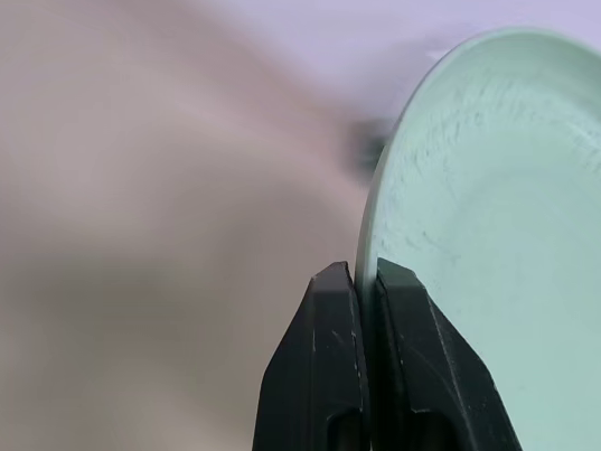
Point (459,201) or point (363,327), which one's closer?
point (363,327)
Point (520,310) — depth (mm)?
134mm
distance point (363,327) and point (520,310)
(Unit: mm)
78mm
Can you estimate how far point (487,401) is from point (459,201) (mm)?
81mm
Quick one: depth of point (529,105) (mm)?
155mm
depth from camera for point (490,172)
(Unit: mm)
142mm
From the camera, how far is point (559,406) (mm)?
130mm
